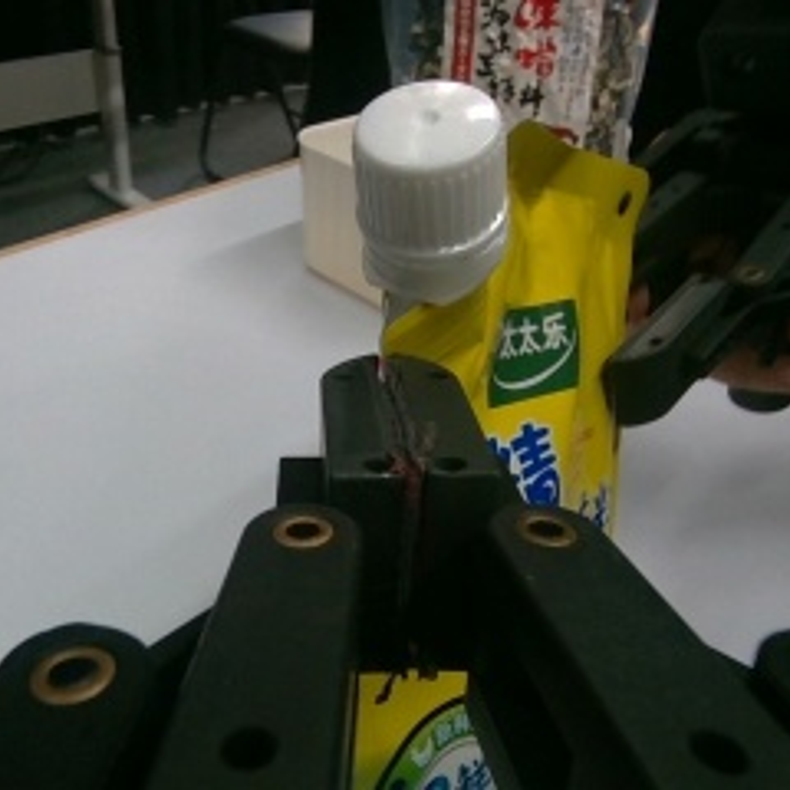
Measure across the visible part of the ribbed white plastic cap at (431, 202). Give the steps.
True size ≈ 3.2 cm
Edges: (426, 80), (436, 304)
Apparent size = √((436 - 426)² + (304 - 80)²) = 224 px
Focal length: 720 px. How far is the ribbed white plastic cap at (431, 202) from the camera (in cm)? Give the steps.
Depth = focal length · true size / apparent size = 720 · 3.2 / 224 = 10.3 cm
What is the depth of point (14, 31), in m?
1.777
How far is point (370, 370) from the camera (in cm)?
10.9
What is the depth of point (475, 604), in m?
0.080
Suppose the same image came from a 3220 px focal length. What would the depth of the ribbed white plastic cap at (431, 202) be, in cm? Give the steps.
Depth = focal length · true size / apparent size = 3220 · 3.2 / 224 = 46.0 cm
